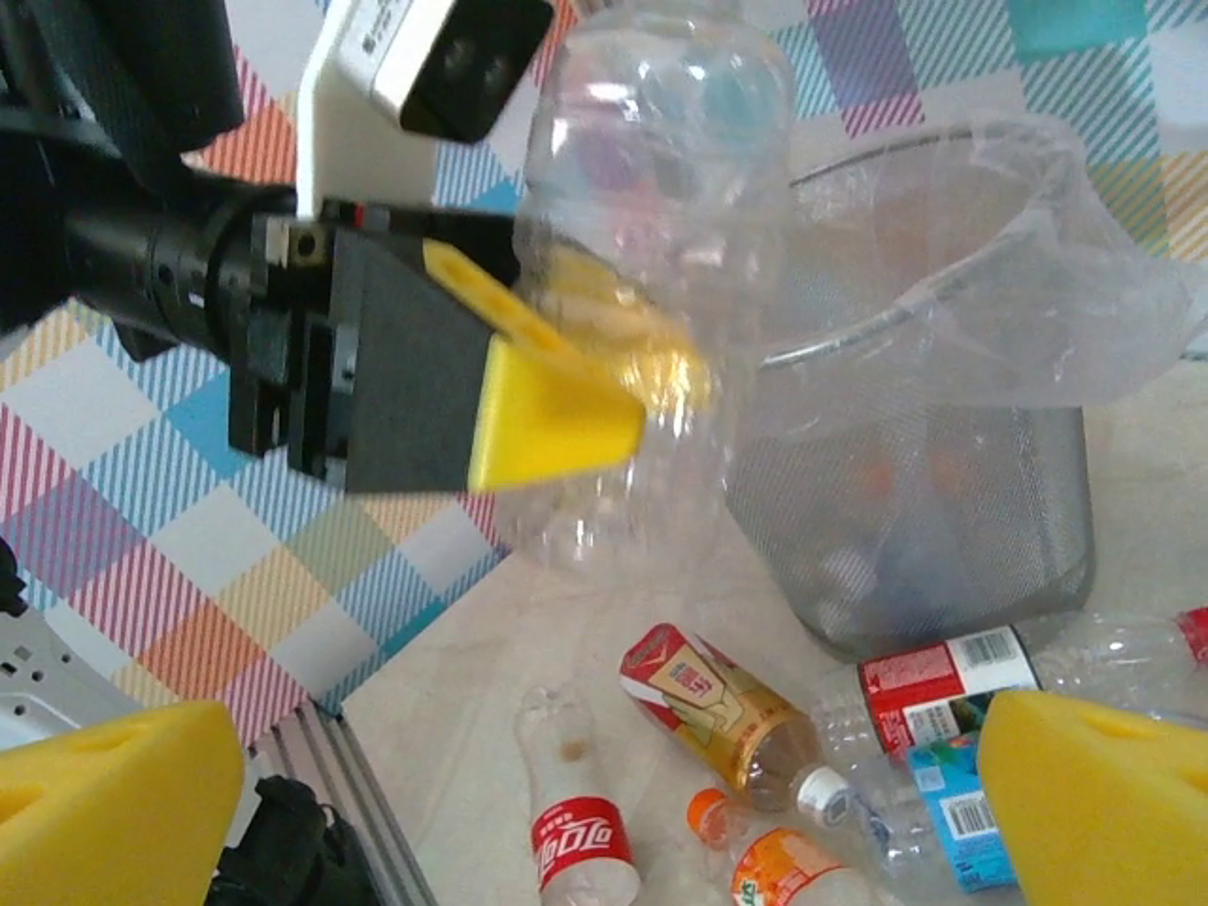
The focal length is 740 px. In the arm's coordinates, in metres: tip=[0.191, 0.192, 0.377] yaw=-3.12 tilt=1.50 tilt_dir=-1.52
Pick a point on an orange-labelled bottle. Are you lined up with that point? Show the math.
Orange-labelled bottle: at (793, 874)
Going straight down, the gripper lands: below the image
Offset right in the image ≈ -0.043 m
Offset up in the image ≈ 0.152 m
Image right, in the arm's axes = (cos(yaw), sin(yaw)) = (cos(-3.12), sin(-3.12)) = (-1.000, -0.022)
Image up, in the arm's axes = (-sin(yaw), cos(yaw)) = (0.022, -1.000)
Move = offset right × image right + offset up × image up = -0.043 × (-1.000, -0.022) + 0.152 × (0.022, -1.000) = (0.046, -0.151) m
New position = tip + move = (0.191, 0.192) + (0.046, -0.151) = (0.237, 0.041) m
Length of the move = √(0.046² + (-0.151)²) = 0.158 m
Lined up (within 0.02 m)? 0.158 ≥ 0.02, so no
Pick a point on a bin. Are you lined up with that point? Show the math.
Bin: at (982, 512)
Going straight down, the gripper lands: below the image
Offset right in the image ≈ 0.120 m
Offset up in the image ≈ 0.271 m
Image right, in the arm's axes = (cos(yaw), sin(yaw)) = (cos(-3.12), sin(-3.12)) = (-1.000, -0.022)
Image up, in the arm's axes = (-sin(yaw), cos(yaw)) = (0.022, -1.000)
Move = offset right × image right + offset up × image up = 0.120 × (-1.000, -0.022) + 0.271 × (0.022, -1.000) = (-0.114, -0.274) m
New position = tip + move = (0.191, 0.192) + (-0.114, -0.274) = (0.077, -0.082) m
Length of the move = √((-0.114)² + (-0.274)²) = 0.297 m
Lined up (within 0.02 m)? 0.297 ≥ 0.02, so no
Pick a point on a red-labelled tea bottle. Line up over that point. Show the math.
Red-labelled tea bottle: at (708, 704)
Going straight down, the gripper lands: below the image
Offset right in the image ≈ -0.070 m
Offset up in the image ≈ 0.265 m
Image right, in the arm's axes = (cos(yaw), sin(yaw)) = (cos(-3.12), sin(-3.12)) = (-1.000, -0.022)
Image up, in the arm's axes = (-sin(yaw), cos(yaw)) = (0.022, -1.000)
Move = offset right × image right + offset up × image up = -0.070 × (-1.000, -0.022) + 0.265 × (0.022, -1.000) = (0.076, -0.263) m
New position = tip + move = (0.191, 0.192) + (0.076, -0.263) = (0.267, -0.071) m
Length of the move = √(0.076² + (-0.263)²) = 0.274 m
Already lined up (within 0.02 m)? 0.274 ≥ 0.02, so no
